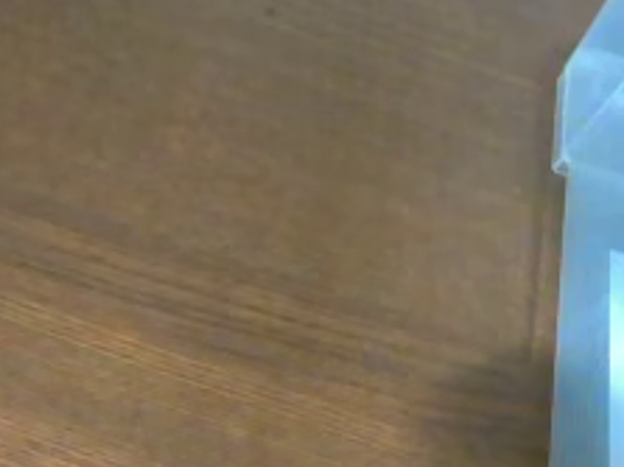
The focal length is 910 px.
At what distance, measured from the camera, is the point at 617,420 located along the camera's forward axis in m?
0.38

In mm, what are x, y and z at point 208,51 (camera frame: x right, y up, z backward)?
(-49, 84, -427)

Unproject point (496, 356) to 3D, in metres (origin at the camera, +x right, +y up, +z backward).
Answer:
(0.073, -0.050, -0.384)

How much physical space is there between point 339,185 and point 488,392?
0.350 ft

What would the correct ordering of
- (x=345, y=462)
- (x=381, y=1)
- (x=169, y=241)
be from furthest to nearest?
(x=381, y=1) > (x=169, y=241) > (x=345, y=462)

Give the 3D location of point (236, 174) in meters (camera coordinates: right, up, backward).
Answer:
(-0.033, 0.025, -0.395)

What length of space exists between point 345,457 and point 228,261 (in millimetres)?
91

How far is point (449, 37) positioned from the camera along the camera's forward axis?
47.4cm

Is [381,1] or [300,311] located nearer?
[300,311]

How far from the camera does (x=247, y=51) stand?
0.43 m

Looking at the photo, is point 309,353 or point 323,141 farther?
point 323,141

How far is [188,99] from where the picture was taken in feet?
1.34

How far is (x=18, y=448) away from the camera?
1.001 ft

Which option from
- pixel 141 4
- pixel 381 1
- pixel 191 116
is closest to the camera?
pixel 191 116

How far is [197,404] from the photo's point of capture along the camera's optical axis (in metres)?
0.33

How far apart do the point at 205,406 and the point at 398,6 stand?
0.787ft

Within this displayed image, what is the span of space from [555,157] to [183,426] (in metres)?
0.22

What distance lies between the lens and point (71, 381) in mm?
324

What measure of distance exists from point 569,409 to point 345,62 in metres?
0.19

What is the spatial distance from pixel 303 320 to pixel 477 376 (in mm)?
73

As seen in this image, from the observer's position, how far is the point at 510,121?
1.491 ft

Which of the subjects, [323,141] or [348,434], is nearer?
[348,434]

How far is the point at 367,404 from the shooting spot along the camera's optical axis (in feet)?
1.17
